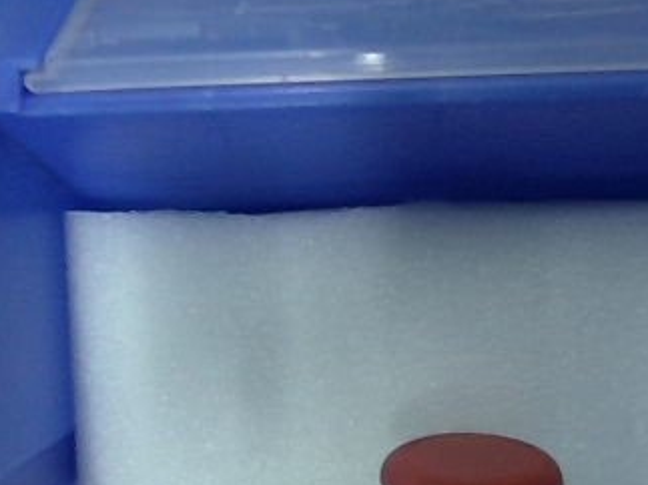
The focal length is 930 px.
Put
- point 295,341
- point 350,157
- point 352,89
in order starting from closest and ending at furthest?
point 352,89 < point 350,157 < point 295,341

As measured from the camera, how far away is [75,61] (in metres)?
0.19

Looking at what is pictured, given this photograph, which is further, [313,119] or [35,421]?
[35,421]

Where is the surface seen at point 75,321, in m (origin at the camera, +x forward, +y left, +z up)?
(0.227, 0.060, -0.019)

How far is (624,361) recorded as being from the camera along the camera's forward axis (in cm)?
21.7

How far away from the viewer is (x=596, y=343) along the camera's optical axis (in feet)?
0.71

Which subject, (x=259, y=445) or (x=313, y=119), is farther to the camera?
(x=259, y=445)

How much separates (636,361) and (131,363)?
0.12 metres

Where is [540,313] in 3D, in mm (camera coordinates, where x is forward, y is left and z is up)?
(218, -52, -17)

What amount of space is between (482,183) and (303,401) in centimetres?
6.7

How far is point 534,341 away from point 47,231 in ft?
0.38

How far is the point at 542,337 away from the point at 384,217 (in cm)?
4.7

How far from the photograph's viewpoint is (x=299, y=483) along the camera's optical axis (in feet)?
0.73

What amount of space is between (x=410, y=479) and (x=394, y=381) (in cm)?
3.1

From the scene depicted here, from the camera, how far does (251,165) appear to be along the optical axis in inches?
8.18

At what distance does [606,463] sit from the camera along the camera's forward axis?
21.8cm

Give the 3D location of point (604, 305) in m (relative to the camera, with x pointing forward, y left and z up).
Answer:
(0.216, -0.067, -0.015)

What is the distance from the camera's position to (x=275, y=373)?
224 millimetres

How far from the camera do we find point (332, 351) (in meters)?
0.22

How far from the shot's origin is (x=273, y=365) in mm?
224

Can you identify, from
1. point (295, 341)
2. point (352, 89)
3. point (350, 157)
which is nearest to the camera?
point (352, 89)

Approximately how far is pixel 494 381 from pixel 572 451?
2.5cm

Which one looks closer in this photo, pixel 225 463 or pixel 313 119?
pixel 313 119
